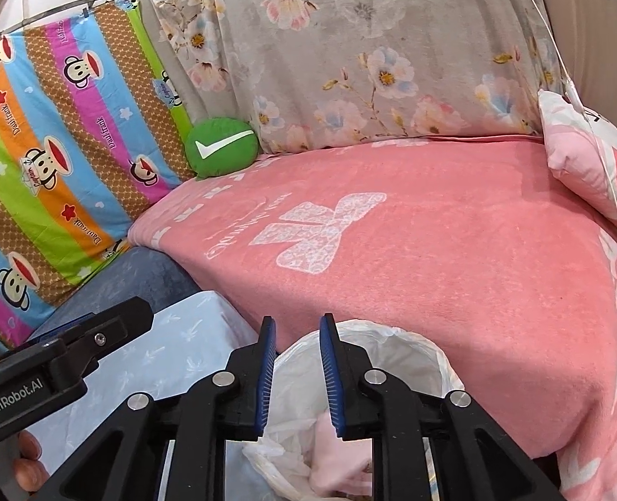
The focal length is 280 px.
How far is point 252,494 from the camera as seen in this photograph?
0.683ft

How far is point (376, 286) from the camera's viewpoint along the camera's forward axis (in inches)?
14.76

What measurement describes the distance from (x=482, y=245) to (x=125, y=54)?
1.442m

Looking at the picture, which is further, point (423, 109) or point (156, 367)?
point (423, 109)

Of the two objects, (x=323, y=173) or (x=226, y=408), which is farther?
(x=323, y=173)

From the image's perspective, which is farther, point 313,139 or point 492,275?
point 313,139

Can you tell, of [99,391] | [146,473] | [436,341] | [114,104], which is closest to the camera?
[146,473]

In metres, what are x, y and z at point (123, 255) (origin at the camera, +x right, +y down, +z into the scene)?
(-0.787, 0.015, 1.004)

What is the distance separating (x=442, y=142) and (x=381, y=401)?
2.794 ft

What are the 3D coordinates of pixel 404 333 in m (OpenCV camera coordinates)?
(0.119, 0.101, 0.319)

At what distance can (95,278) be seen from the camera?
0.901 metres

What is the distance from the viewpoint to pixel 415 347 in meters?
0.310

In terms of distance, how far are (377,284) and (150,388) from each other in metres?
0.402

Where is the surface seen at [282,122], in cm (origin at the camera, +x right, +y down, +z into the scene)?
(-10.1, -52.8, 107.0)

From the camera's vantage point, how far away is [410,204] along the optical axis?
515mm

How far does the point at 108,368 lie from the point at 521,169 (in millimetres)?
993

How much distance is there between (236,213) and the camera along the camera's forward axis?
765mm

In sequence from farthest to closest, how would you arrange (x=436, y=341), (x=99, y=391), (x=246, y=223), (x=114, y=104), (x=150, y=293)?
(x=114, y=104) > (x=150, y=293) > (x=246, y=223) > (x=99, y=391) > (x=436, y=341)

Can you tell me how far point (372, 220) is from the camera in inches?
20.16

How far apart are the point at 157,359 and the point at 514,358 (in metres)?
0.546

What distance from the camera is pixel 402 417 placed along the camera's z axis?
6.1 cm

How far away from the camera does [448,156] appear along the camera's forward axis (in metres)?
0.639

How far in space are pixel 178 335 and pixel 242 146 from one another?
969 mm
